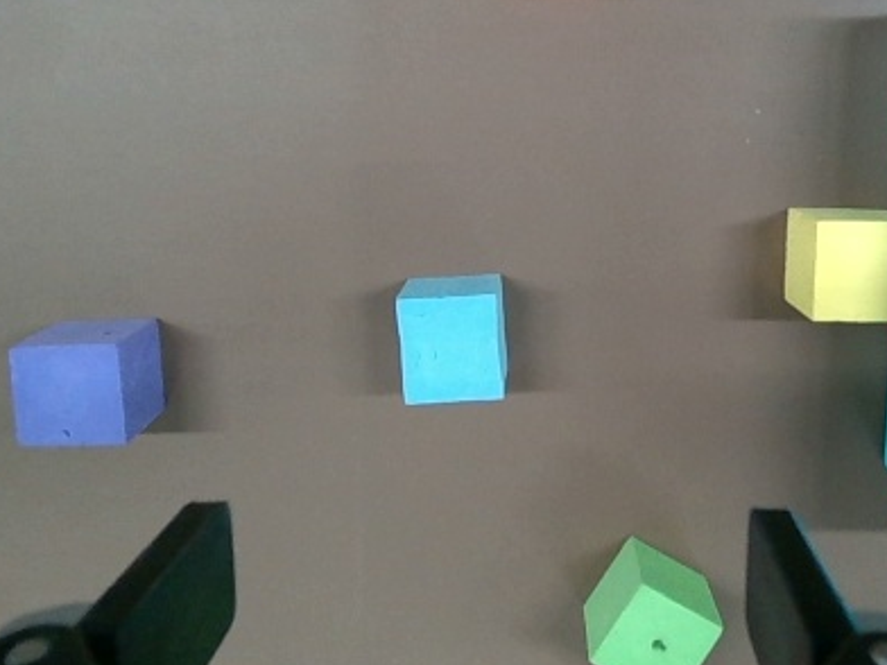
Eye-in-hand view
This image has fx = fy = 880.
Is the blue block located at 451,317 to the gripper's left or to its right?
Left
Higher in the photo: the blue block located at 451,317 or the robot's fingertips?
The blue block located at 451,317
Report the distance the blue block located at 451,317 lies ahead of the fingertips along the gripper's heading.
33.1 centimetres
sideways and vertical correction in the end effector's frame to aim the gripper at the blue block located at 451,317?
Left 4.5 centimetres; down 4.0 centimetres
